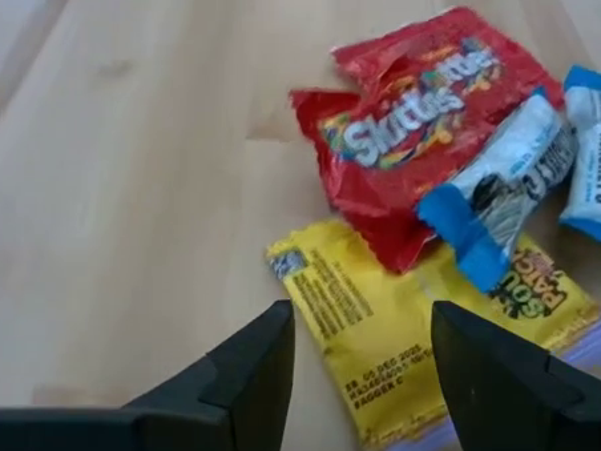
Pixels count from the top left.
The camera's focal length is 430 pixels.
1. Sweeping a ruler's edge bottom-to-top across the picture, which object does it meet first, the red candy at (444,73) or the yellow Sour Patch packet at (364,306)?
a) the red candy b) the yellow Sour Patch packet
b) the yellow Sour Patch packet
2. To put the red candy at (444,73) at the image centre by sliding the object itself, should it move left or right?
a) right b) left
b) left
3. If depth is the z coordinate along the optical axis, pointing away from the lens, is the depth of the yellow Sour Patch packet at (364,306) higher than that of the red candy at (444,73)?
a) yes b) no
b) no
4. If the photo were read like a map with north at the top, which of the red candy at (444,73) or the yellow Sour Patch packet at (364,306) would be further north?
a) the yellow Sour Patch packet b) the red candy
b) the red candy
5. Pushed sideways the long way to the frame's border, which border does the red candy at (444,73) hit, left or right?
a) right b) left
b) left
